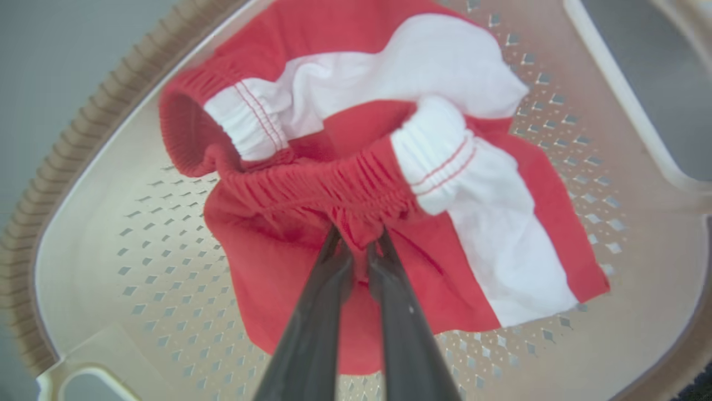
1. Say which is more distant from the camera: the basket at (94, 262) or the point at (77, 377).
The basket at (94, 262) is further.
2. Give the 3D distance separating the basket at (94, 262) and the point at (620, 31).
About 17.8 inches apart.
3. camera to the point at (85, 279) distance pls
6.2 inches or so.
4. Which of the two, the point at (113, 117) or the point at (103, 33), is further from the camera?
The farther one is the point at (103, 33).
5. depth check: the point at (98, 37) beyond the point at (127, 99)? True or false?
True.
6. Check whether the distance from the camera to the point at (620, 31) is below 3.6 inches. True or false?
False.
